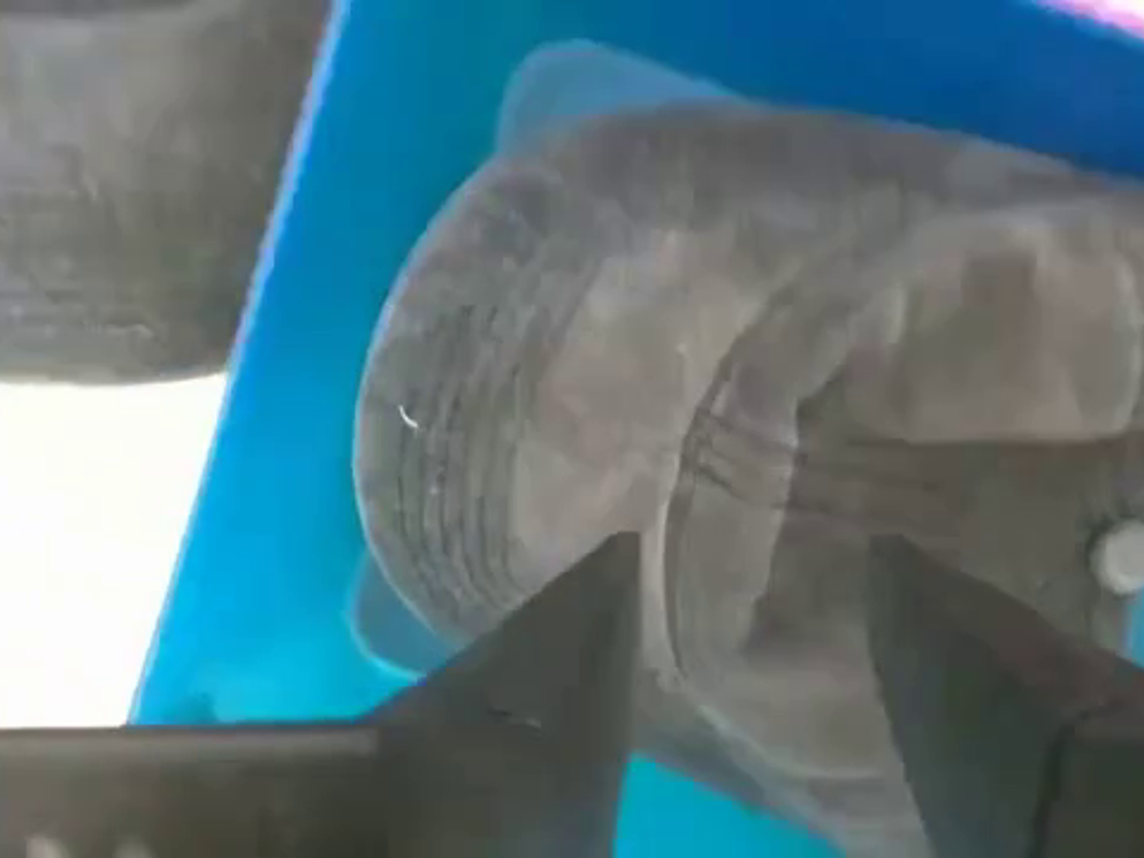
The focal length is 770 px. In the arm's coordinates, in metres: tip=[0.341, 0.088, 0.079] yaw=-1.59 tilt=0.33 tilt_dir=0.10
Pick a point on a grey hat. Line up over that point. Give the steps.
Grey hat: pixel (887, 454)
Going straight down, the gripper lands at: (754, 533)
Gap right in the image ≈ 0.027 m
Gap up in the image ≈ 0.014 m
Image right, in the arm's axes = (cos(yaw), sin(yaw)) = (cos(-1.59), sin(-1.59)) = (-0.019, -1.000)
Image up, in the arm's axes = (-sin(yaw), cos(yaw)) = (1.000, -0.019)
Move = gap right · image right + gap up · image up = 0.027 · (-0.019, -1.000) + 0.014 · (1.000, -0.019) = (0.013, -0.027) m
Goal = tip + move = (0.341, 0.088) + (0.013, -0.027) = (0.354, 0.061) m
Length of the move = √(0.013² + (-0.027)²) = 0.030 m
Lined up before the move (within 0.02 m)? 0.030 ≥ 0.02, so no
